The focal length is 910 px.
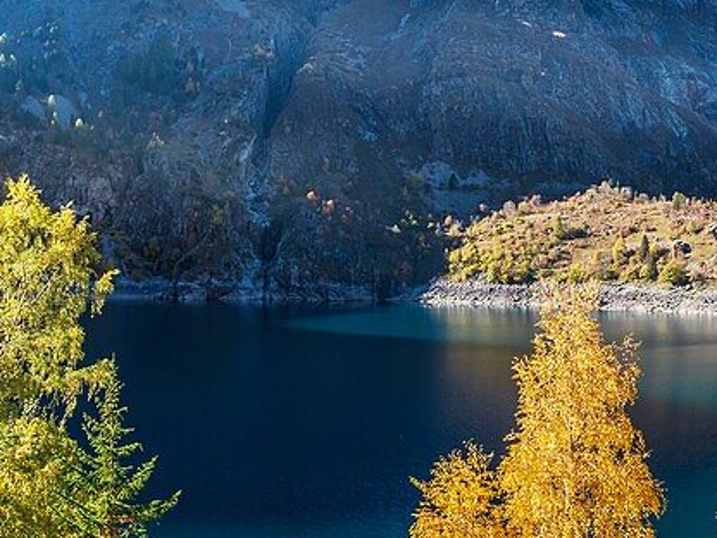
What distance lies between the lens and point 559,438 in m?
20.4

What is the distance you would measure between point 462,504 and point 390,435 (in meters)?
52.4

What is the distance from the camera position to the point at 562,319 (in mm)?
21387

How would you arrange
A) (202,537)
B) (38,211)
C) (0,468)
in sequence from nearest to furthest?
(0,468), (38,211), (202,537)

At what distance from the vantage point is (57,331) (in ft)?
78.9

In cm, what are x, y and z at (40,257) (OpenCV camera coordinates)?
(-822, -29, 2411)

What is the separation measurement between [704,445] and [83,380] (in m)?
55.8

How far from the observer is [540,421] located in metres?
21.0

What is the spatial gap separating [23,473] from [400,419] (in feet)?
195

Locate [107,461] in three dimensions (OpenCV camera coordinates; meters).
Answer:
(-5.65, 4.36, 21.00)

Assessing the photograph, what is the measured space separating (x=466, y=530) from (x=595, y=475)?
315cm

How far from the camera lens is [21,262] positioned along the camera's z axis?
24.1 metres

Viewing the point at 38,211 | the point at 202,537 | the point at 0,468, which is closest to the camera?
the point at 0,468

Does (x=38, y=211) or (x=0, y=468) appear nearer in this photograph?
(x=0, y=468)

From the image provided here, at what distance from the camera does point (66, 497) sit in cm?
2114

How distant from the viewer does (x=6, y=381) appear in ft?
77.1

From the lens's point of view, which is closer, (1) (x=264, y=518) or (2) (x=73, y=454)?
(2) (x=73, y=454)

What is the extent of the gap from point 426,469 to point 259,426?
1882cm

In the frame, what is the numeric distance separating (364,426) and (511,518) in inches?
2190

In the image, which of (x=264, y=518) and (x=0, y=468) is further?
(x=264, y=518)

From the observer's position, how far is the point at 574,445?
20629 millimetres

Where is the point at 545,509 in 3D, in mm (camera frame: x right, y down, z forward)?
(4264, 5452, 20570)

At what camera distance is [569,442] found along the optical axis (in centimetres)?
2032
